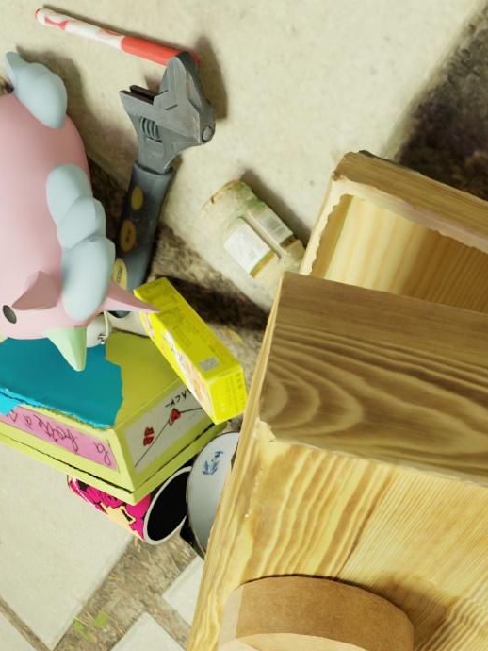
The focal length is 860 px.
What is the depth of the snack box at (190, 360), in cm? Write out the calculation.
Edges: (144, 283), (242, 413)
True size parallel to the image plane ≈ 11.9 cm
Size in pixels = √((242 - 144)² + (413 - 283)²) = 163 px
Distance = focal length · true size / size in pixels = 860 · 11.9 / 163 = 62.8 cm
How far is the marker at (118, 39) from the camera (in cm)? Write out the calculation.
Edges: (34, 14), (171, 58)
True size parallel to the image plane ≈ 9.5 cm
Size in pixels = √((171 - 34)² + (58 - 14)²) = 144 px
Distance = focal length · true size / size in pixels = 860 · 9.5 / 144 = 56.7 cm
